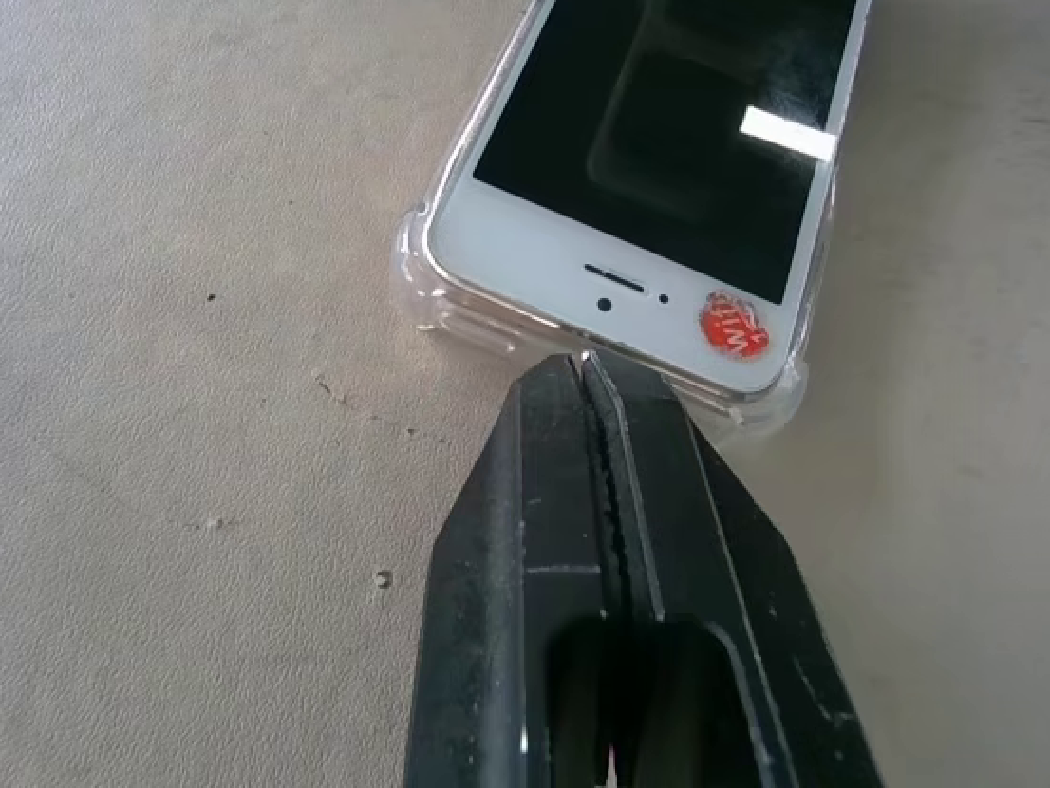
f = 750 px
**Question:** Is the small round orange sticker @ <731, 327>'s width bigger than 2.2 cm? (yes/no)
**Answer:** No

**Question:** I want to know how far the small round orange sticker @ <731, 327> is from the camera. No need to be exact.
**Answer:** ~11 cm

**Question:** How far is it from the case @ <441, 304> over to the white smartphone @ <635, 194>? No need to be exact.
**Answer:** ~3 cm

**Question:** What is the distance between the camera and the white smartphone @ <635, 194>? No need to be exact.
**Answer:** ~12 cm

